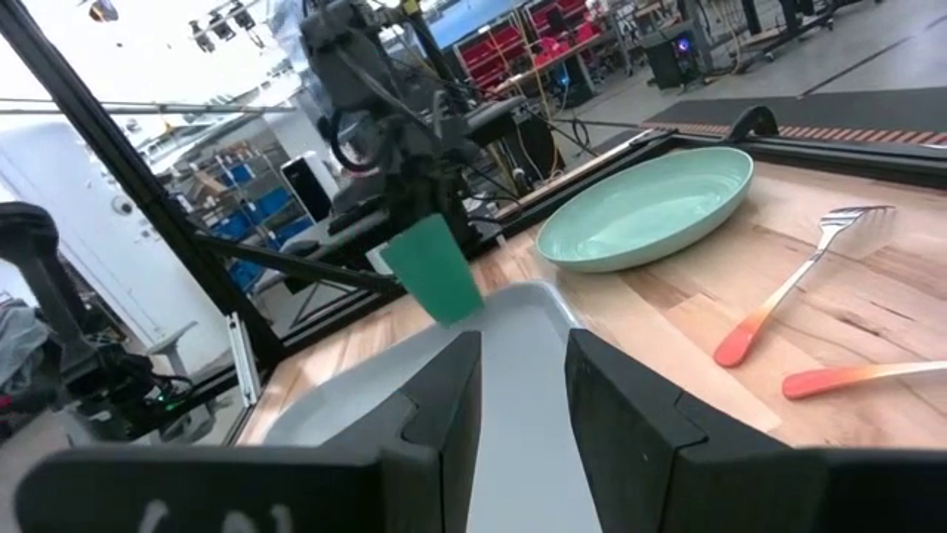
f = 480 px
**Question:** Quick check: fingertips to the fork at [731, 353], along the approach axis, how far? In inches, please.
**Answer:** 7.5in.

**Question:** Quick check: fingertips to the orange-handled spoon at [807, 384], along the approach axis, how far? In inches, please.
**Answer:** 5.6in.

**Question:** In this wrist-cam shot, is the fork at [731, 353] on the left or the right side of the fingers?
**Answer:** Right.

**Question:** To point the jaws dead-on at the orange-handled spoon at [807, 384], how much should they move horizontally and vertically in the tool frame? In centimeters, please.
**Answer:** 18.1cm to the right, then 10.5cm down.

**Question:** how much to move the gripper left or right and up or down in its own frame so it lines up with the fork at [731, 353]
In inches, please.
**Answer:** 6.4in to the right, then 4.5in down.

